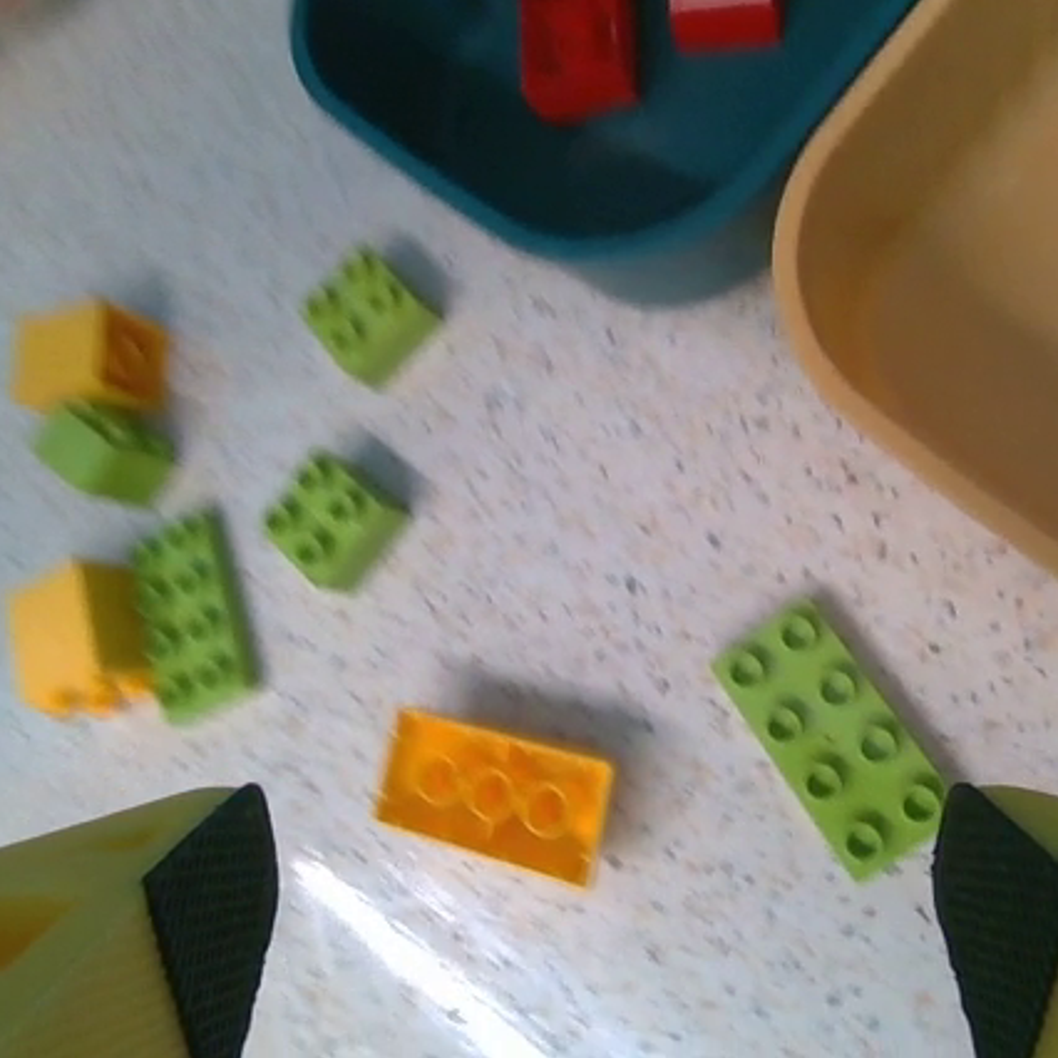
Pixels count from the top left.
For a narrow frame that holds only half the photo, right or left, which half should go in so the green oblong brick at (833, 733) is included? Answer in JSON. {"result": "right"}
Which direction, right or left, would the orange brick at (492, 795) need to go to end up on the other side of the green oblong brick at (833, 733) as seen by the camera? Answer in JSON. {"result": "right"}
